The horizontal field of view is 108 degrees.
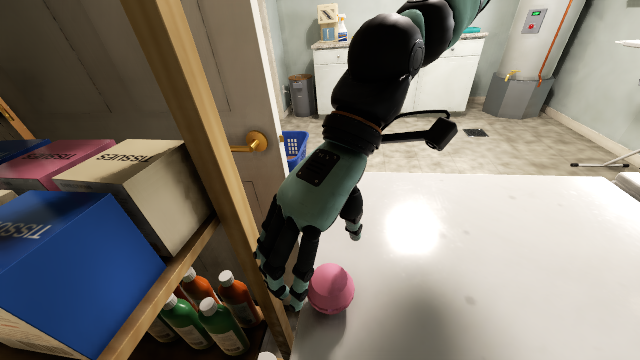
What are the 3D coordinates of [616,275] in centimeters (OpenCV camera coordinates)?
(42.0, 13.5, 33.1)

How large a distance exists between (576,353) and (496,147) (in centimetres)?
250.4

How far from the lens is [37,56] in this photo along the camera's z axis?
0.609 metres

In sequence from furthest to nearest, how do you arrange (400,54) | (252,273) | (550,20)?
(550,20) > (252,273) > (400,54)

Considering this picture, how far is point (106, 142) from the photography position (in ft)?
1.179

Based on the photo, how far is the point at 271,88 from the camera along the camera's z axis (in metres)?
0.564

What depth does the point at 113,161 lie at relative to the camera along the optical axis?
0.997 ft

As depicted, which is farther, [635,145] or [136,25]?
[635,145]

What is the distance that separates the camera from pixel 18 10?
0.547m

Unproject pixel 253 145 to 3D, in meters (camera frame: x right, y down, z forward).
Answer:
(-0.170, -0.088, 0.597)

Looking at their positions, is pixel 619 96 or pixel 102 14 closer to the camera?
pixel 102 14

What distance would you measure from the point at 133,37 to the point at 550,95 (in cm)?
388.5

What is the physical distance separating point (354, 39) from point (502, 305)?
379 millimetres

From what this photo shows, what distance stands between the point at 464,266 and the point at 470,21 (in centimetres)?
34.2

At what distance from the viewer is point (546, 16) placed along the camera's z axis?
222.5cm

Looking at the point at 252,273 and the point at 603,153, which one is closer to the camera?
the point at 252,273

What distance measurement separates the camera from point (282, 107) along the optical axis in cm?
328.5

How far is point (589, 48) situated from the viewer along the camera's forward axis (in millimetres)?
2281

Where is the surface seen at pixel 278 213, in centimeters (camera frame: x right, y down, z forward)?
(-4.2, 3.4, 23.5)

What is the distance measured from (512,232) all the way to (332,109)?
283.3 centimetres

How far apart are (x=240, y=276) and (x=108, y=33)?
963mm

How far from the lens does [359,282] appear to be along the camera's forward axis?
353mm

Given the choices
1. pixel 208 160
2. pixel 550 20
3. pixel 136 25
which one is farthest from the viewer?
pixel 550 20
